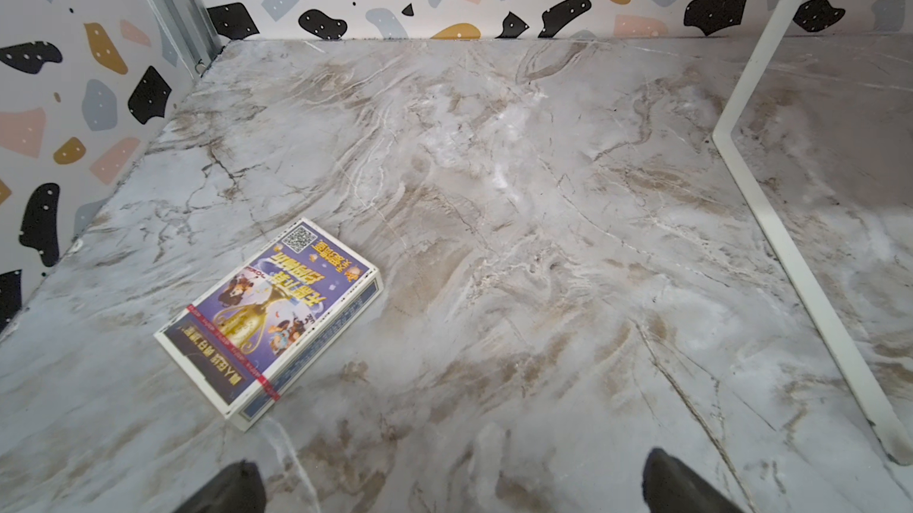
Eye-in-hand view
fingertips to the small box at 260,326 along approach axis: 3 in.
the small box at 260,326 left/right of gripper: Left.
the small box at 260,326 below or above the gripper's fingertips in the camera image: Above.
